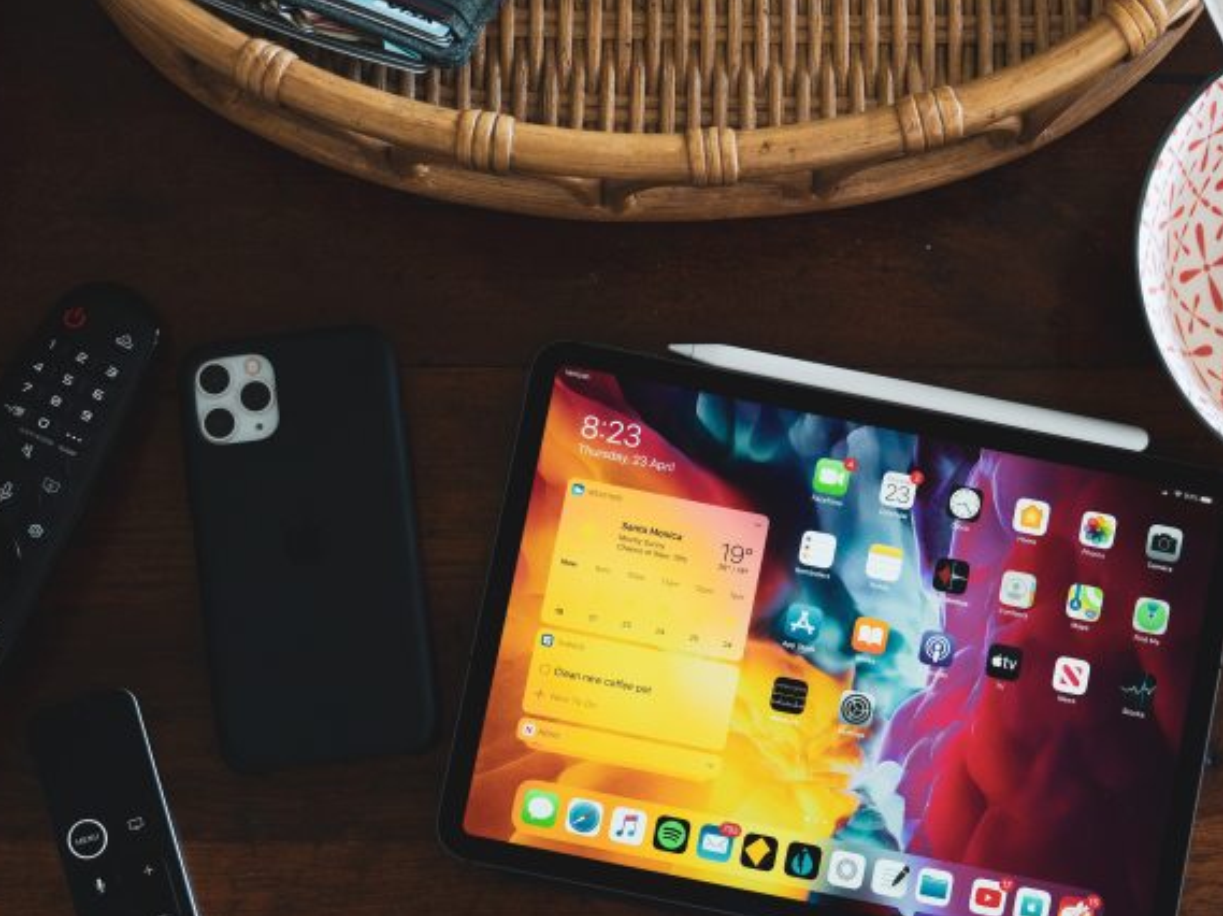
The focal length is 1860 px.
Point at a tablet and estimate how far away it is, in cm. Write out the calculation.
Pixel: (843, 669)
Opposite edges: (486, 590), (1200, 742)
Size in the image = √((1200 − 486)² + (742 − 590)²) = 730 px
Real size ≈ 24.3 cm
Distance from the camera = focal length × real size ÷ size in the image = 1860 × 24.3 ÷ 730 = 61.9 cm
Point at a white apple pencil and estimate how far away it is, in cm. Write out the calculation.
Pixel: (918, 394)
Opposite edges: (671, 347), (1144, 444)
Size in the image = √((1144 − 671)² + (444 − 347)²) = 483 px
Real size ≈ 16.3 cm
Distance from the camera = focal length × real size ÷ size in the image = 1860 × 16.3 ÷ 483 = 62.8 cm
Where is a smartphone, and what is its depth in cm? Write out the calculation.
Pixel: (308, 551)
Opposite edges: (282, 336), (327, 762)
Size in the image = √((327 − 282)² + (762 − 336)²) = 428 px
Real size ≈ 14.6 cm
Distance from the camera = focal length × real size ÷ size in the image = 1860 × 14.6 ÷ 428 = 63.4 cm
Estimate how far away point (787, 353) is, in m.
0.65
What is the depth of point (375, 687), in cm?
63.3
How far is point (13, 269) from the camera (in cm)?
65.0
